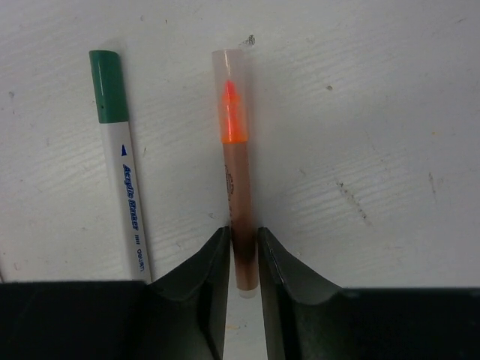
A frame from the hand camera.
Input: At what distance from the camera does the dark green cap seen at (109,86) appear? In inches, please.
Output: 5.0 in.
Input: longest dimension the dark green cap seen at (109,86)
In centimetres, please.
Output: 3.0 cm.
